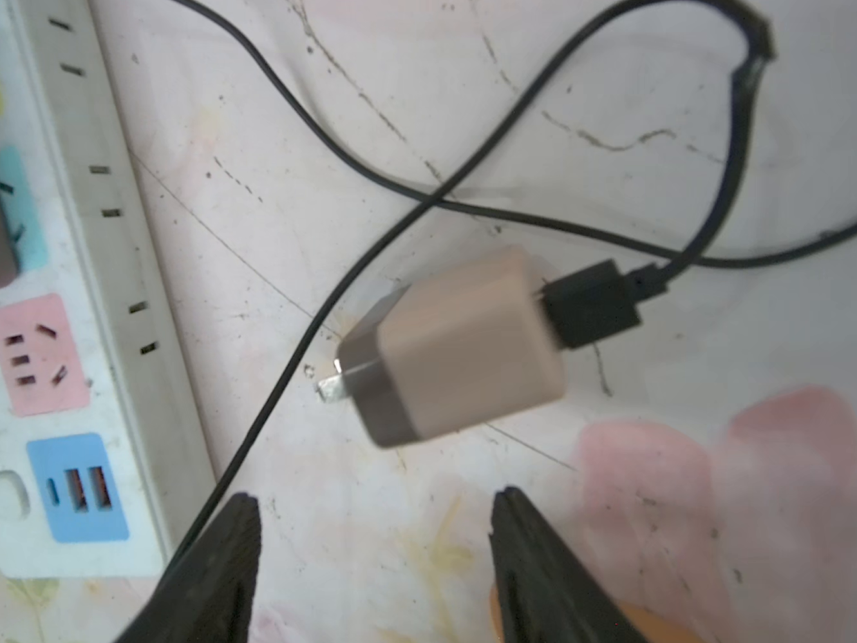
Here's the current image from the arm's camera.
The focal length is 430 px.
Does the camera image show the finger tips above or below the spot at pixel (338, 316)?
Below
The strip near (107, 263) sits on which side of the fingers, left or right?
Left
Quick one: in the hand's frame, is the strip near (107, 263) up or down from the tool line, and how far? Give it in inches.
Up by 1.2 in
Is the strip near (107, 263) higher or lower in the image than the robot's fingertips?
Higher
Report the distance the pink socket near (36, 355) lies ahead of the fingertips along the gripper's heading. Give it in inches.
1.8 in
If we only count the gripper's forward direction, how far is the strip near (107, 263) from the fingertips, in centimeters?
5.4 cm
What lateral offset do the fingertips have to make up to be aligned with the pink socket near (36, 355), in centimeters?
Left by 10.5 cm
